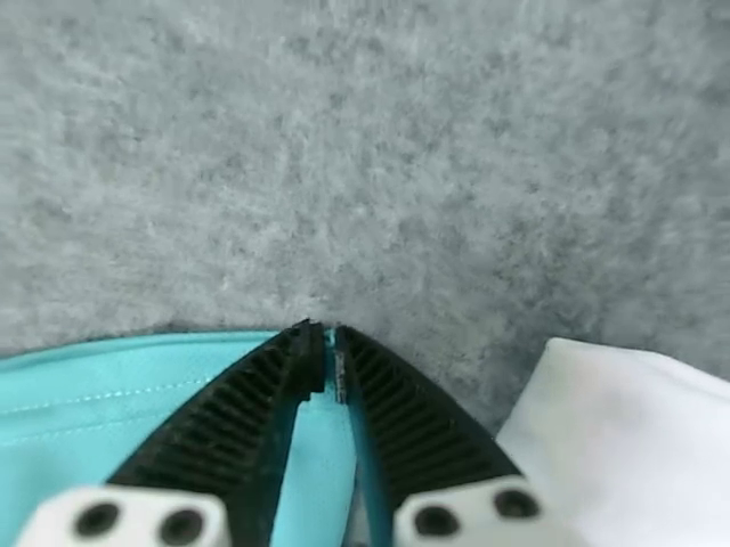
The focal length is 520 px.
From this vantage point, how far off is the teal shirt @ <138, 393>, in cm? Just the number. 12.4
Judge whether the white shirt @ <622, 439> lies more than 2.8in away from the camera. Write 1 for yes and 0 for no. 1
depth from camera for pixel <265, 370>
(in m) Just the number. 0.108
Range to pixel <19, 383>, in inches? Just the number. 4.9
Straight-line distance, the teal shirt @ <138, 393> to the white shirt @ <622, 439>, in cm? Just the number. 11.3
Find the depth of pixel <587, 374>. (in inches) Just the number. 4.6
